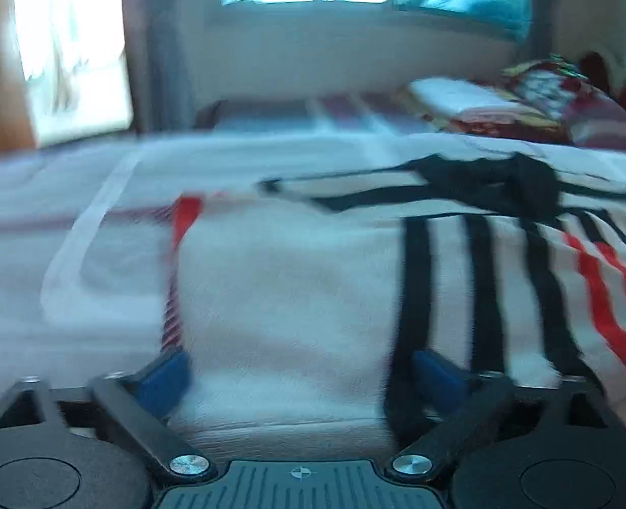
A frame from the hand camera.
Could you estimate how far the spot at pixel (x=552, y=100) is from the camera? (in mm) About 1260 mm from the camera.
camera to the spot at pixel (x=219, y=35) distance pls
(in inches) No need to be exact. The camera is 56 in from the spot at pixel (x=219, y=35).
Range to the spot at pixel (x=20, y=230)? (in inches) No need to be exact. Roughly 9 in.
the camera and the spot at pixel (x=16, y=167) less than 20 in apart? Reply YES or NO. YES
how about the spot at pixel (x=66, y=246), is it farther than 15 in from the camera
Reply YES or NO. NO
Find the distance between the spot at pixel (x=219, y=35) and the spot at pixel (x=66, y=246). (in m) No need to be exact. approx 1.57 m
